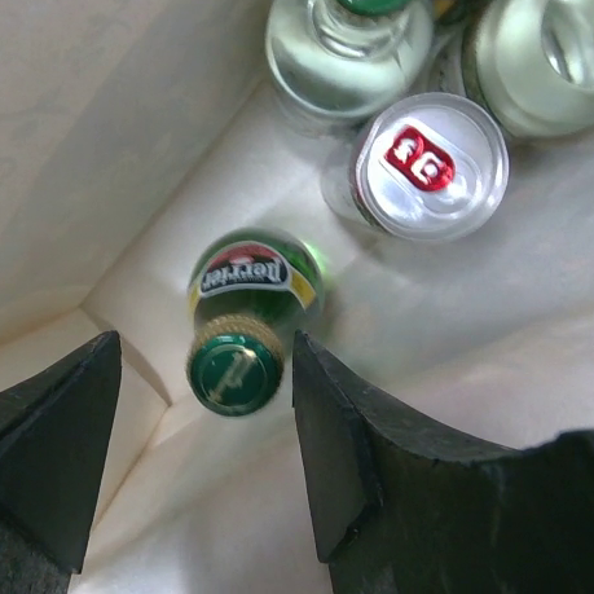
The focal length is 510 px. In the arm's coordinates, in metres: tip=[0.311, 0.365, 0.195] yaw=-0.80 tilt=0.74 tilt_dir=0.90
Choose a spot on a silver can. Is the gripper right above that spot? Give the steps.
Silver can: pixel (430, 167)
Spot straight below the gripper: (204, 344)
Error right in the picture ≈ 0.073 m
Error up in the picture ≈ 0.053 m
Picture right, in the arm's axes = (cos(yaw), sin(yaw)) = (cos(-0.80), sin(-0.80)) = (0.697, -0.717)
Picture up, in the arm's axes = (-sin(yaw), cos(yaw)) = (0.717, 0.697)
Move = error right × picture right + error up × picture up = 0.073 × (0.697, -0.717) + 0.053 × (0.717, 0.697) = (0.089, -0.015) m
Goal = tip + move = (0.311, 0.365) + (0.089, -0.015) = (0.400, 0.350) m
Length of the move = √(0.089² + (-0.015)²) = 0.090 m
Lined up (within 0.02 m)? 0.090 ≥ 0.02, so no
